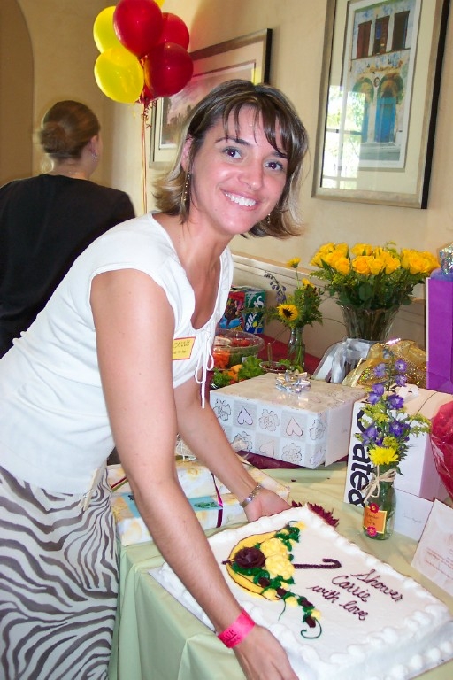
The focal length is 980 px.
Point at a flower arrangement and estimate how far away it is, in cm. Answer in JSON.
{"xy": [386, 441], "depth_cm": 193.3}
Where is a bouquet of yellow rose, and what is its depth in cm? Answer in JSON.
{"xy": [372, 274], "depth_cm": 252.1}
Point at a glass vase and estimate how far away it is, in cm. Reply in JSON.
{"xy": [380, 510], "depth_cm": 195.3}
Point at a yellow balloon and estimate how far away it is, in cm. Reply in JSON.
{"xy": [119, 75], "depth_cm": 408.2}
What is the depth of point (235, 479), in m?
2.025
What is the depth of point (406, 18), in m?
2.950
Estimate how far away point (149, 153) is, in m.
5.409
